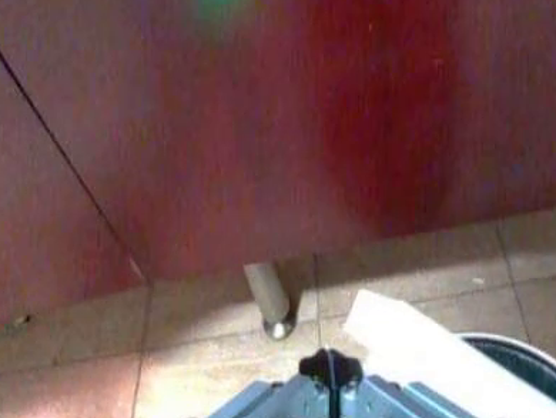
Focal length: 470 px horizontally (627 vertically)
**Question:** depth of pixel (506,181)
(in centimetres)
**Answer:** 47.0 cm

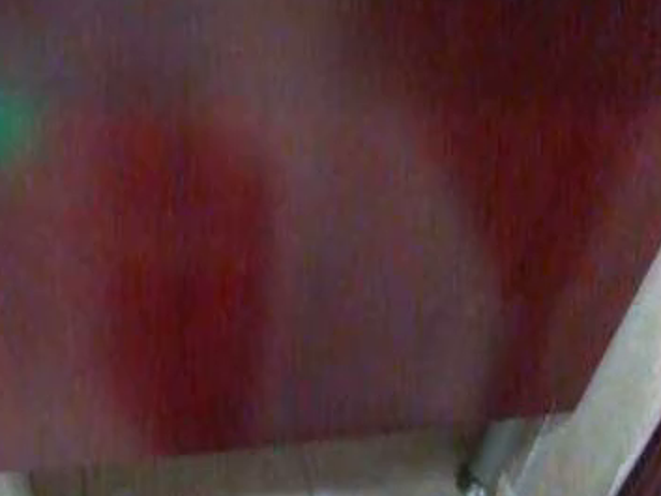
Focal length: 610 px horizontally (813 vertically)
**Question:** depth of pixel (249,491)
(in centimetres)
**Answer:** 78.8 cm

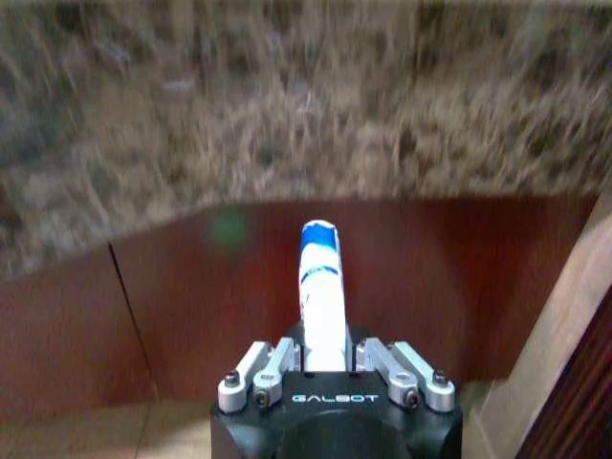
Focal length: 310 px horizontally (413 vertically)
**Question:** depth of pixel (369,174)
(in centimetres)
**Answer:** 39.7 cm

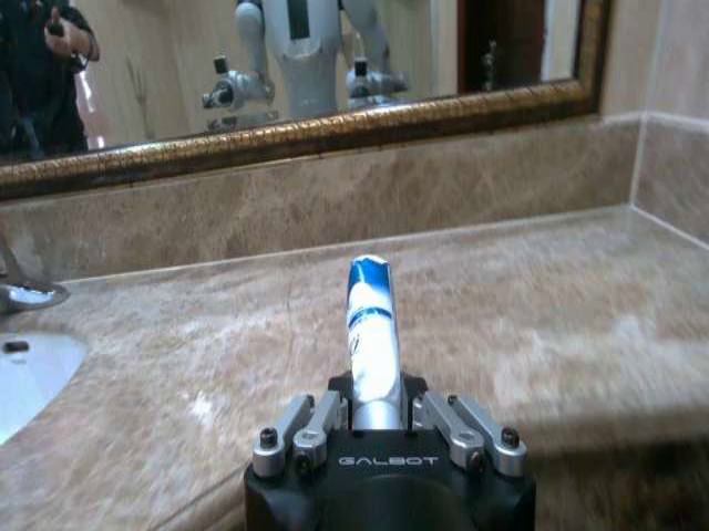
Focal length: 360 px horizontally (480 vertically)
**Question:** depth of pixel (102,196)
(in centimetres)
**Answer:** 66.2 cm

